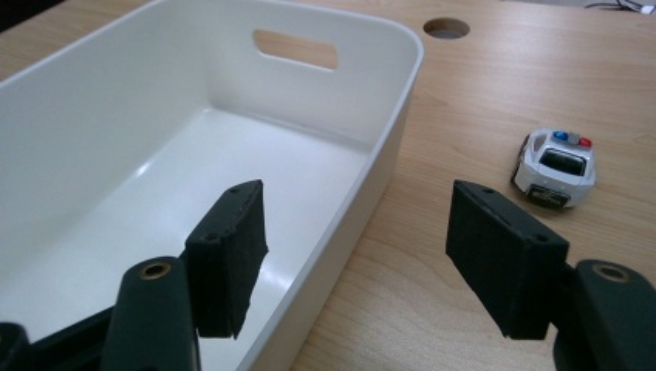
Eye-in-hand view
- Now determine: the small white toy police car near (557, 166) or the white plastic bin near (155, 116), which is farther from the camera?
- The white plastic bin
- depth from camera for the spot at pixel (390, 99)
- 23.0 centimetres
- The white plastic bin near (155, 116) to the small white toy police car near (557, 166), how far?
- 28.7 centimetres
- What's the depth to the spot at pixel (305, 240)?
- 21.7 centimetres
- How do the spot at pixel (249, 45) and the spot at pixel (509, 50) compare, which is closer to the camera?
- The spot at pixel (249, 45)
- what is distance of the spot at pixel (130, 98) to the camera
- 24.5 centimetres
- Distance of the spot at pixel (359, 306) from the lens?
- 18.7 centimetres
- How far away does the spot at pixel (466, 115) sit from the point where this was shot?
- 27.8 centimetres
